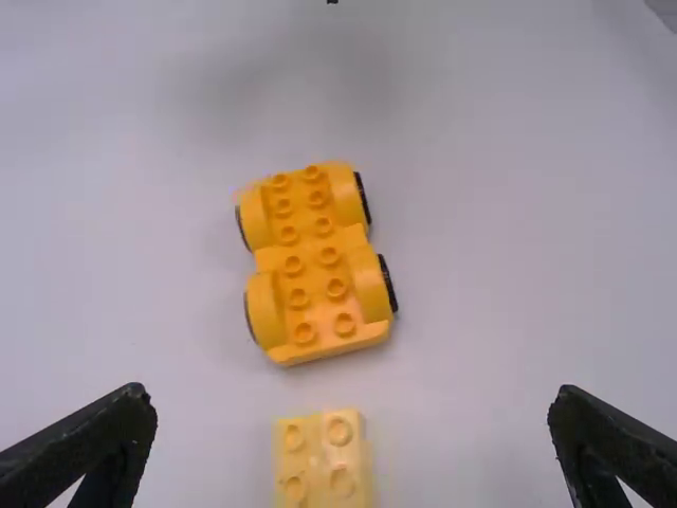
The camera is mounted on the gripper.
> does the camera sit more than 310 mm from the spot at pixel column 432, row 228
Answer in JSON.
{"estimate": false}
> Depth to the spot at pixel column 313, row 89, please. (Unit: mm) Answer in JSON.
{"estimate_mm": 270}
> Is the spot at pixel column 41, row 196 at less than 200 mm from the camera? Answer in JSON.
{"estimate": false}
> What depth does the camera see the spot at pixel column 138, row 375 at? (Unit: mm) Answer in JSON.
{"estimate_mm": 191}
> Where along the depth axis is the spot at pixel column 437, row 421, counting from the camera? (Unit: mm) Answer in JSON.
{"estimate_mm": 162}
